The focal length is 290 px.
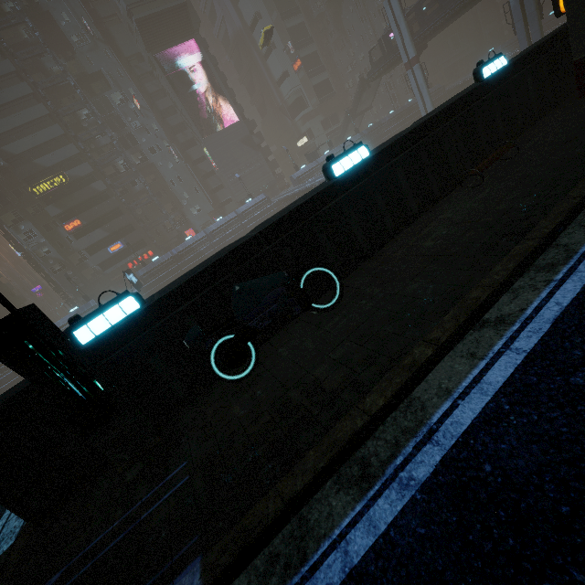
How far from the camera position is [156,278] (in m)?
43.0

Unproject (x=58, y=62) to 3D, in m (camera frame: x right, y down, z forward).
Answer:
(-35.12, -34.43, 43.81)

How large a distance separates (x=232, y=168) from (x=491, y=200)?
56951 millimetres

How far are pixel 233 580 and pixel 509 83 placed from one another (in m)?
12.6

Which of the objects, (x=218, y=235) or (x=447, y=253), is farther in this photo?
(x=218, y=235)

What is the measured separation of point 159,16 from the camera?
4650 cm

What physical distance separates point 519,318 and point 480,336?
47cm

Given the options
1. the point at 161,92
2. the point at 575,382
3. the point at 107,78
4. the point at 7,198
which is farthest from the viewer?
the point at 161,92

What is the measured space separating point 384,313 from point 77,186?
5651 cm

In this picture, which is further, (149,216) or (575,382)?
(149,216)

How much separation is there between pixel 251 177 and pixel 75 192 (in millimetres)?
29562

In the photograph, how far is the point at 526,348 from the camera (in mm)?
3018

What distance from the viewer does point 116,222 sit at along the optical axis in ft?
158

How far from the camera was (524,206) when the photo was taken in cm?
545

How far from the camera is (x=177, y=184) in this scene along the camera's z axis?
54094mm

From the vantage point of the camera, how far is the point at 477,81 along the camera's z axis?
8.34 m

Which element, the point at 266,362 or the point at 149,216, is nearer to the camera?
the point at 266,362

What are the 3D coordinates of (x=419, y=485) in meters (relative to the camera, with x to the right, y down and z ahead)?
(1.07, 1.64, 2.48)

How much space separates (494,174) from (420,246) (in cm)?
347

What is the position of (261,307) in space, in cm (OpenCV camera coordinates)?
(-57, 28, 547)

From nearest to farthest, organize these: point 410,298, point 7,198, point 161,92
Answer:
1. point 410,298
2. point 7,198
3. point 161,92

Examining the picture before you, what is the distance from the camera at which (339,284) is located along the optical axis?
599 cm

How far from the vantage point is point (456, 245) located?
5.52 metres
